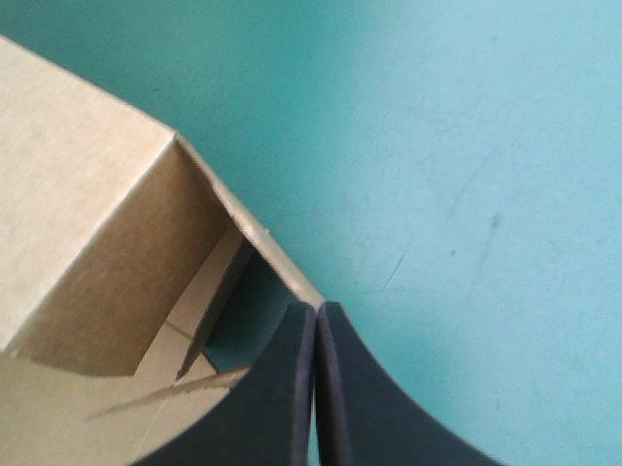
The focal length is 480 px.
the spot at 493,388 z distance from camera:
13 in
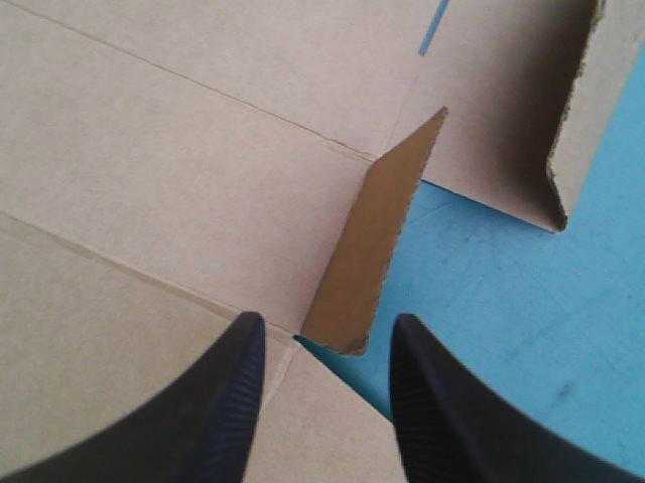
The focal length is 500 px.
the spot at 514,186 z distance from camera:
10 in
